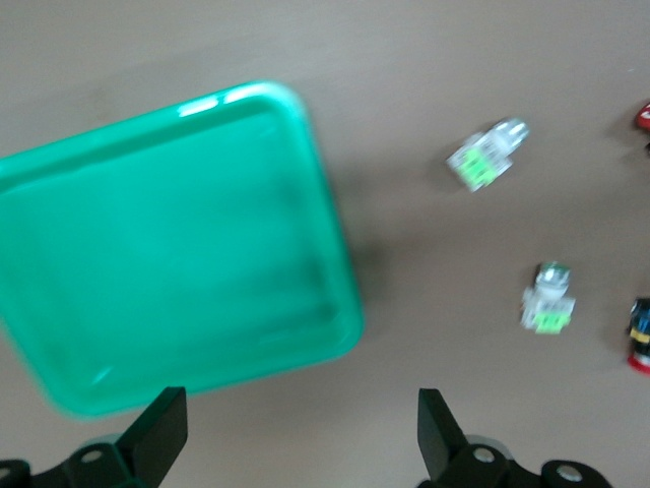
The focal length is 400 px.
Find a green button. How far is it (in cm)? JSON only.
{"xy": [549, 322], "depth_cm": 40.9}
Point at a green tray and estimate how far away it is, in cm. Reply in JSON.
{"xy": [173, 248], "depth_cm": 38.9}
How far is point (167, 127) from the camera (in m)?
0.335
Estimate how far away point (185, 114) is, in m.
0.328
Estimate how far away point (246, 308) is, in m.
0.413
